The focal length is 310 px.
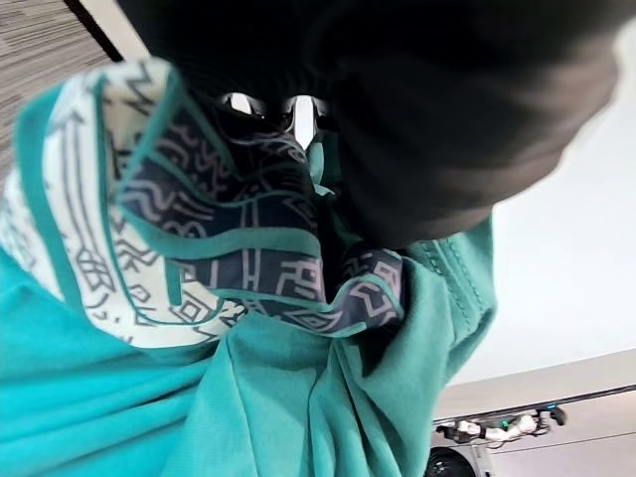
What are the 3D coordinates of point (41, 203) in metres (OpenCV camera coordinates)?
(-0.061, -0.011, 0.066)

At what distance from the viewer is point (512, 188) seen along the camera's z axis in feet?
0.246

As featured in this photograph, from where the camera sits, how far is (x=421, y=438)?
0.085 meters

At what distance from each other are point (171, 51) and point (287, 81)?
1.07 inches

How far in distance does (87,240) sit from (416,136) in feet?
0.251

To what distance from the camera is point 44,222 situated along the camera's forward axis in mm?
69

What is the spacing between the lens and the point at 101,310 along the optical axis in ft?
0.278

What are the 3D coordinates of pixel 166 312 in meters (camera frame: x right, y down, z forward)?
(-0.043, 0.015, 0.085)

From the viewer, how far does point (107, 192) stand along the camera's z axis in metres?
0.065

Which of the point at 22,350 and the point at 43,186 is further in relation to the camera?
the point at 22,350

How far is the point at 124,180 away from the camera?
64 mm

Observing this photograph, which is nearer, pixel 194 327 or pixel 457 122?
pixel 457 122

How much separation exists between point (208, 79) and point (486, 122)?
64 mm

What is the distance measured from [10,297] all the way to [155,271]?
0.048 meters

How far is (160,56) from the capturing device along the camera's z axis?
74 mm

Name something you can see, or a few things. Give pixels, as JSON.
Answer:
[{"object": "teal cloth", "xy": [247, 397]}]

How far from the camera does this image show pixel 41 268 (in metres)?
0.077
